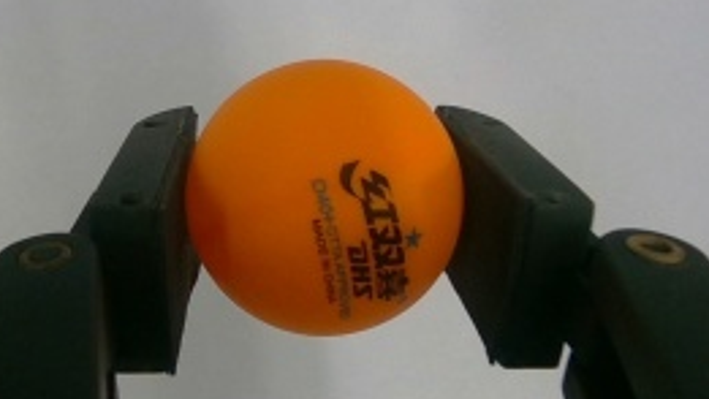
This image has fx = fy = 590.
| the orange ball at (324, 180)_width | 4.1 cm |
